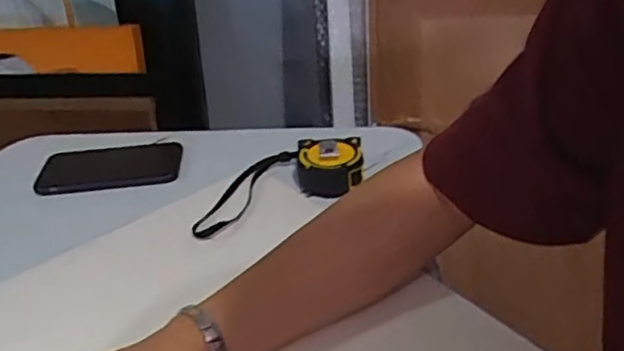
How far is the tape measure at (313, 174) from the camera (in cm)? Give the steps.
Edge pixels: (191, 227), (363, 173)
True size parallel to the image plane: about 17.8 cm
Size in the image = sqrt((363 - 191)^2 + (227 - 173)^2) = 180 px
Focal length: about 630 px
Distance = focal length * true size / size in the image = 630 * 17.8 / 180 = 62.3 cm
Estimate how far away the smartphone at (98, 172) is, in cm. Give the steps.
Edge pixels: (37, 176), (181, 161)
True size parallel to the image plane: about 15.8 cm
Size in the image = sqrt((181 - 37)^2 + (176 - 161)^2) = 145 px
Distance = focal length * true size / size in the image = 630 * 15.8 / 145 = 68.6 cm
